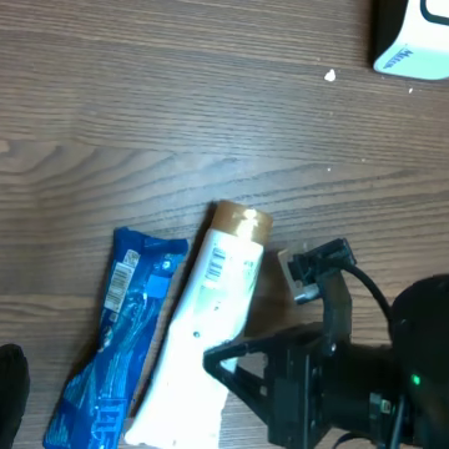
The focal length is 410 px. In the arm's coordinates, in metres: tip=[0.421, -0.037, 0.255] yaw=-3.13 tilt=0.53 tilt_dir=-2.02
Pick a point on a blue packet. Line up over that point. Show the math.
Blue packet: pixel (142, 287)
Going straight down, the gripper lands at: (160, 271)
Gap right in the image ≈ -0.014 m
Gap up in the image ≈ -0.013 m
Image right, in the arm's axes = (cos(yaw), sin(yaw)) = (cos(-3.13), sin(-3.13)) = (-1.000, -0.012)
Image up, in the arm's axes = (-sin(yaw), cos(yaw)) = (0.012, -1.000)
Move = gap right · image right + gap up · image up = -0.014 · (-1.000, -0.012) + (-0.013) · (0.012, -1.000) = (0.014, 0.013) m
Target = tip + move = (0.421, -0.037) + (0.014, 0.013) = (0.435, -0.024) m
Distance to move = √(0.014² + 0.013²) = 0.019 m
Lined up before the move (within 0.02 m)? 0.019 < 0.02, so yes
